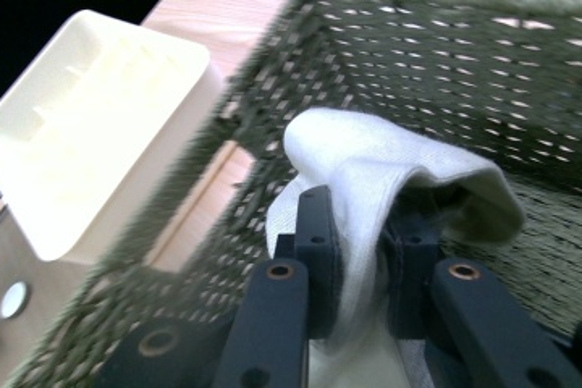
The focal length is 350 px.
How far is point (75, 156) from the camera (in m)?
0.389
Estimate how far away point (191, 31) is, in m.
0.444
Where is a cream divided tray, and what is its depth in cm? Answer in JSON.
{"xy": [88, 130], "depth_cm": 40.3}
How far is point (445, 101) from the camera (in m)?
0.202
